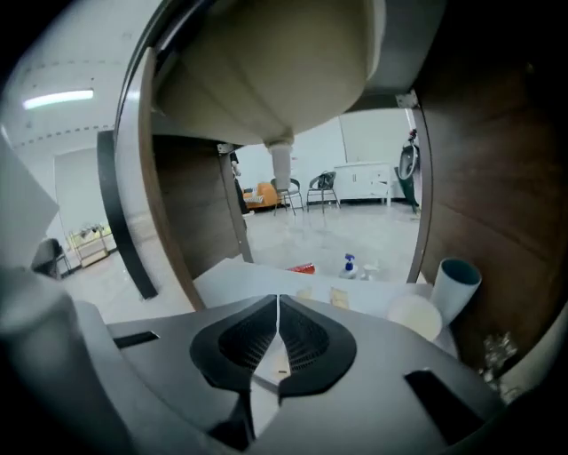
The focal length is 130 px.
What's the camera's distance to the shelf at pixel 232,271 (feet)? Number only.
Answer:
1.5
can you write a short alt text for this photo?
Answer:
a fisheye view from a gripper looking through a dark wood cabinet into a bright room with chairs and a white cabinet.
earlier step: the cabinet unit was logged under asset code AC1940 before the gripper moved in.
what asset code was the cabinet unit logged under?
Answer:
AC1940
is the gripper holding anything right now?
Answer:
no, the gripper doesn't seem to be holding any object.
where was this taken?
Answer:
inside an open cabinet under a basin
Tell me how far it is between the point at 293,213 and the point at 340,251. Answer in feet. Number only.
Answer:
5.4
